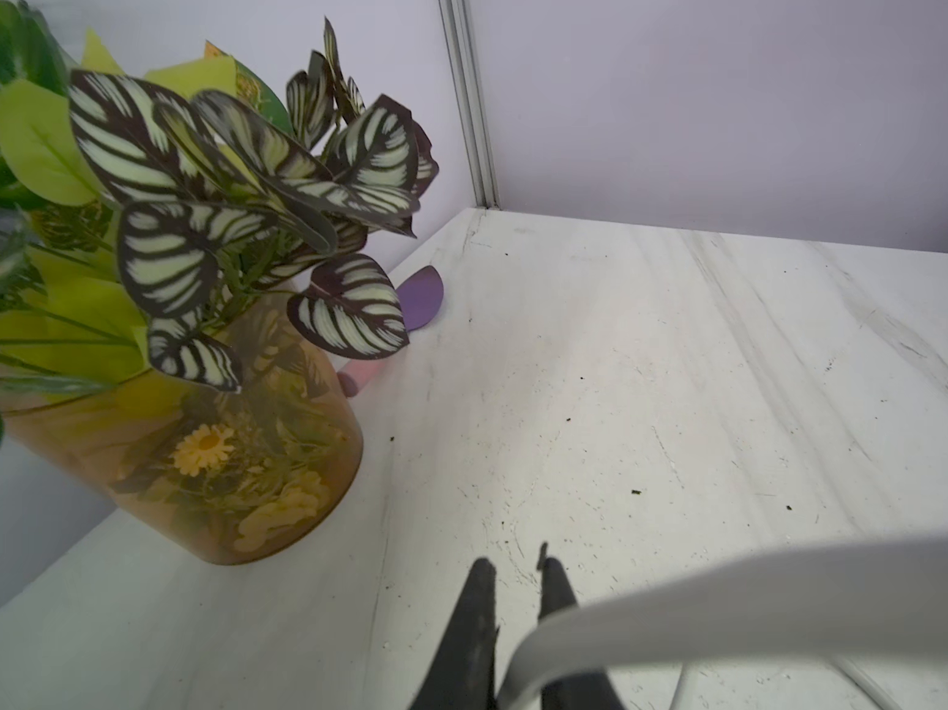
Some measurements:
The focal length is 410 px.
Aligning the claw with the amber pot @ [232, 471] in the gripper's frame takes 174 mm left and 86 mm down.
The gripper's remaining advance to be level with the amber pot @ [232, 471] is 127 mm.
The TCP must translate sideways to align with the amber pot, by 174 mm left.
